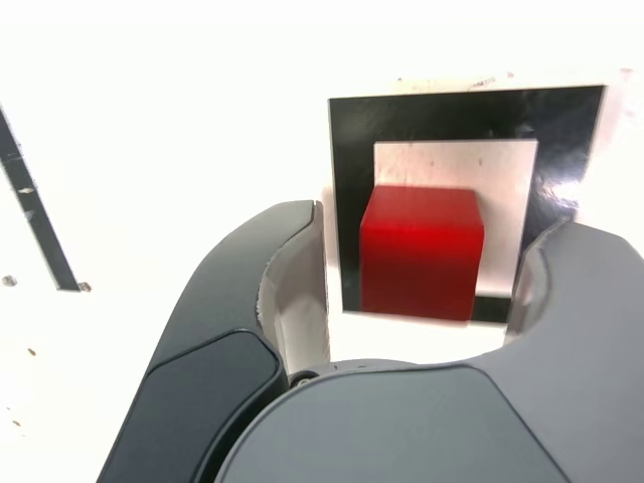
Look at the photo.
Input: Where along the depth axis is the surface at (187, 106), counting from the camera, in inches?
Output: 6.9
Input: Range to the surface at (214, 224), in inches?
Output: 7.9
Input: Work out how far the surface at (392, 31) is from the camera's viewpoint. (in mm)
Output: 142
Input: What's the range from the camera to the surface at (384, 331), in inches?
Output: 8.1
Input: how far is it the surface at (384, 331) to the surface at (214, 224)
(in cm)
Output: 10.4
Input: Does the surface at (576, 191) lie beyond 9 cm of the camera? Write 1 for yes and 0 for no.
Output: 1
